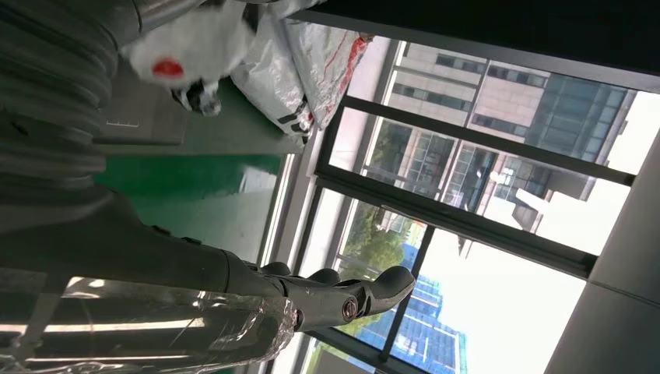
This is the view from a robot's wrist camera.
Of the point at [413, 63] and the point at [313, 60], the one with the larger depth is the point at [413, 63].
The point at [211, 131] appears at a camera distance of 0.44 m.
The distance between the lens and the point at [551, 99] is 2.11 m.
